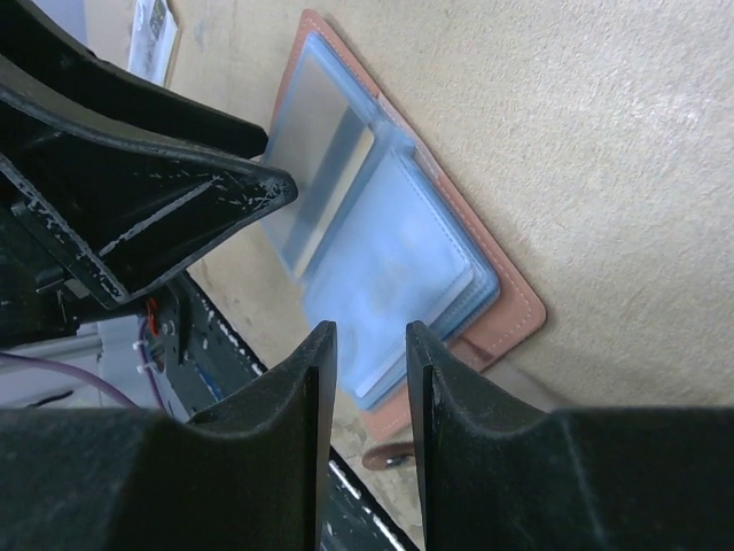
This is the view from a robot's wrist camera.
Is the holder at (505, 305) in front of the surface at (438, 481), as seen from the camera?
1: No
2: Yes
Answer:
1
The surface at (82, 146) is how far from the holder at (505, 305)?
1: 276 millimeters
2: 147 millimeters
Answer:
2
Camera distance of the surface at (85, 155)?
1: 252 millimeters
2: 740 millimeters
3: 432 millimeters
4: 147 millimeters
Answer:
4
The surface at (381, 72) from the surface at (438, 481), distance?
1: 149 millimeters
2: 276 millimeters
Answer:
1
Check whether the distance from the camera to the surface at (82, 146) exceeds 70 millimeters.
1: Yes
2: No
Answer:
1
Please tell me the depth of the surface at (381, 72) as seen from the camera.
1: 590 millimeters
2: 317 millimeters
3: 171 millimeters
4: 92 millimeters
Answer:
3
